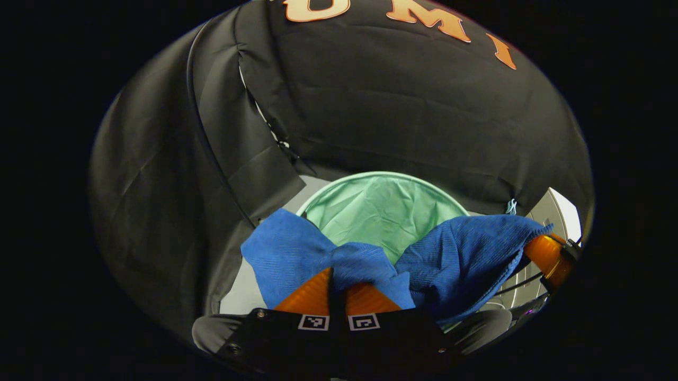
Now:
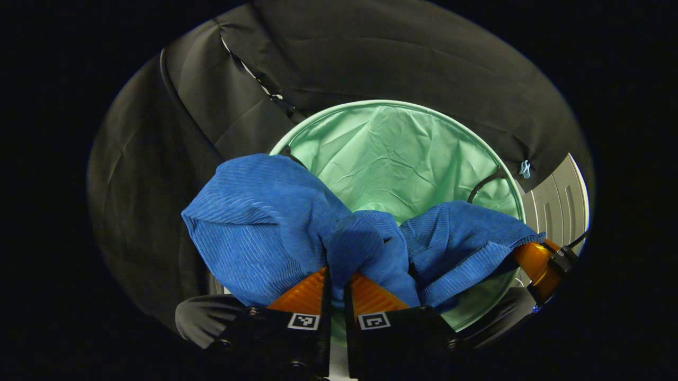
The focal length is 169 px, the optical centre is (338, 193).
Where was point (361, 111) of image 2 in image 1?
[359, 181]
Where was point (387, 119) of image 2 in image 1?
[379, 187]
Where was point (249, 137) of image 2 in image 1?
[257, 179]
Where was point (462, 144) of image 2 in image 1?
[438, 204]
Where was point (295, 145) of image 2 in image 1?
[309, 210]
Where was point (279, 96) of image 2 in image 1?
[286, 144]
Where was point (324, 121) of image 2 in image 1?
[331, 191]
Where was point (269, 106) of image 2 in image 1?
[276, 153]
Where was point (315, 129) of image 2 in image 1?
[323, 198]
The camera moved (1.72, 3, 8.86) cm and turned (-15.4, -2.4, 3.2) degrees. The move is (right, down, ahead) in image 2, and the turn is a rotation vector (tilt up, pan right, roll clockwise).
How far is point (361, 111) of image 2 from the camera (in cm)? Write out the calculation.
Match in image 1: (359, 181)
Lens distortion: too large to triangulate
Depth by eye ≈ 24.8 cm
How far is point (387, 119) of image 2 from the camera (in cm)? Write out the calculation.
Match in image 1: (379, 187)
Lens distortion: too large to triangulate
Depth by eye ≈ 27.1 cm
